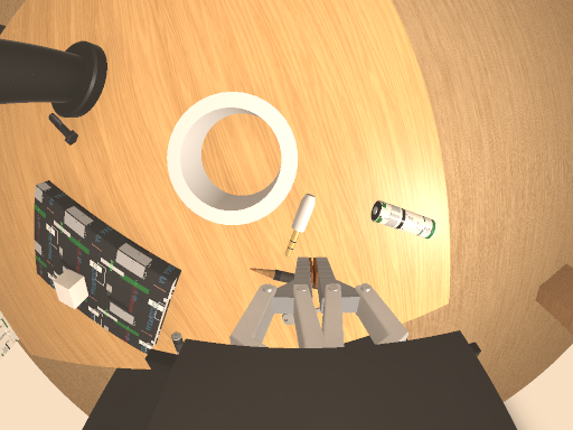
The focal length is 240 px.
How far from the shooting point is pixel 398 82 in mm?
190

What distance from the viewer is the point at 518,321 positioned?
1.308 m

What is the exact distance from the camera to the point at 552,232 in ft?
3.412

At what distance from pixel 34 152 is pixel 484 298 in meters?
2.033

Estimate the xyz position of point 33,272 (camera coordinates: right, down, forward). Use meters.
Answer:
(-0.470, 0.107, 0.269)

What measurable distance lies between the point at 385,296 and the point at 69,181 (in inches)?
16.29

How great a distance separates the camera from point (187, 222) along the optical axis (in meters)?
0.235

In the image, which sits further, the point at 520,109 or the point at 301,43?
the point at 520,109

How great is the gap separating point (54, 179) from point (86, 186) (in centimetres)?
7.1

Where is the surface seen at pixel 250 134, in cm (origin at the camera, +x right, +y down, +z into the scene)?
(-3.2, -7.1, 20.8)

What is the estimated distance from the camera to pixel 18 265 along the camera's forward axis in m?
0.267

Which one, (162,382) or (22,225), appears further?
(162,382)

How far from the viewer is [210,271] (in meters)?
0.252

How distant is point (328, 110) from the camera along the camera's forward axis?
0.201m

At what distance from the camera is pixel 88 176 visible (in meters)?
0.218

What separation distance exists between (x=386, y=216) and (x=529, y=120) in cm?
153.5

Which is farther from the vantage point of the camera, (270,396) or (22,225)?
(22,225)

